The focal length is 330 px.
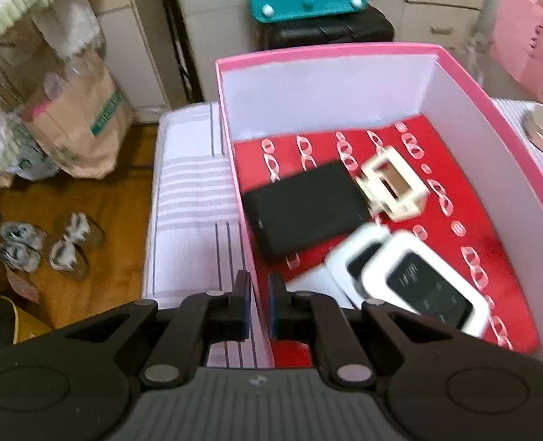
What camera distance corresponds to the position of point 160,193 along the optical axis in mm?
305

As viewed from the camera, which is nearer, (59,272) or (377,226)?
(377,226)

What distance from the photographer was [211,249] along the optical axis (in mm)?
272

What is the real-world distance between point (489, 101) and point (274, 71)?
0.588ft

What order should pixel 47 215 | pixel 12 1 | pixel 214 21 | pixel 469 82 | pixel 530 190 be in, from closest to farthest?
1. pixel 530 190
2. pixel 469 82
3. pixel 12 1
4. pixel 214 21
5. pixel 47 215

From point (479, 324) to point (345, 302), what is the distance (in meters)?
0.104

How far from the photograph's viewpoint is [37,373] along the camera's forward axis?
5.1 cm

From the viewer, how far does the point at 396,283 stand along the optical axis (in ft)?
0.696

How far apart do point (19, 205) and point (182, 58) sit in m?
0.949

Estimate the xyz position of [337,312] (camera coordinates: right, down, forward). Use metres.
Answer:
(0.019, 0.026, 0.091)

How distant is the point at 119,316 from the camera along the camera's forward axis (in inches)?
3.17

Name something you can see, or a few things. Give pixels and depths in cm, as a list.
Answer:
- pink box (537, 176): 17.5 cm
- cream clip (392, 188): 26.7 cm
- black case (304, 210): 25.5 cm

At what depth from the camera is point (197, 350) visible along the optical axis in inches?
2.79

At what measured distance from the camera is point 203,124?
34.7cm

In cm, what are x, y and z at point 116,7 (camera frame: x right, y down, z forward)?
(-51.1, -70.3, 83.0)

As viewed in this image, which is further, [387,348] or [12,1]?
[12,1]

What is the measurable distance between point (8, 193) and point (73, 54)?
0.800 metres

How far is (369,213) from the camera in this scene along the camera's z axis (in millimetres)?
253
